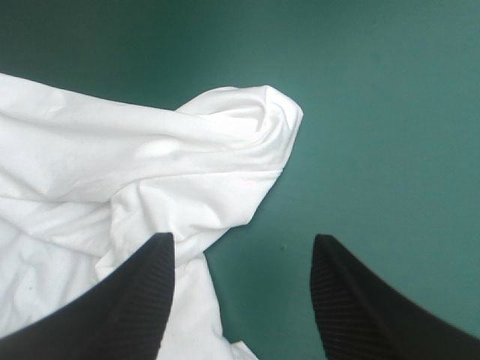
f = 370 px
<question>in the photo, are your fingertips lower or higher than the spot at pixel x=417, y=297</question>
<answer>higher</answer>
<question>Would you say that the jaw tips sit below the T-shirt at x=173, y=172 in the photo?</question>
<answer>yes</answer>
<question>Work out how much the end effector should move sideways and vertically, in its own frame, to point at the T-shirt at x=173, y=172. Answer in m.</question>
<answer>0.057 meters to the left; 0.046 meters down</answer>
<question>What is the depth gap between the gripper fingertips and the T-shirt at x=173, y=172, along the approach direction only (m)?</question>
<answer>0.186 meters</answer>
